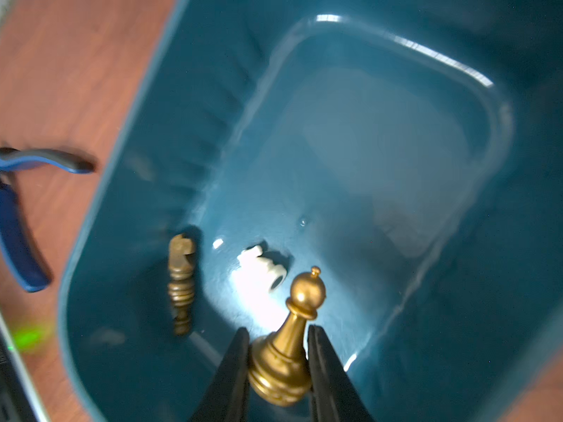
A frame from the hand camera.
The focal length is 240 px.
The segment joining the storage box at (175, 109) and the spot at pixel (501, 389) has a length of sixteen centimetres.
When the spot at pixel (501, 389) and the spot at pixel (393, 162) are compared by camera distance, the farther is the spot at pixel (393, 162).
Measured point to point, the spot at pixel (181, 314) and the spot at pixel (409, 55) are twenty centimetres apart.
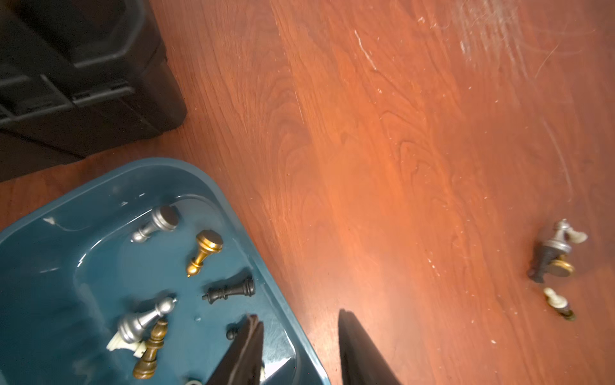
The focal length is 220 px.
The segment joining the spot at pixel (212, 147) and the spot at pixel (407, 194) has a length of twenty-three centimetres.
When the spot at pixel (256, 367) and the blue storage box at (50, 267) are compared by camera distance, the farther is the blue storage box at (50, 267).
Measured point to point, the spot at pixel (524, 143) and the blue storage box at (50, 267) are fifty-three centimetres apart.
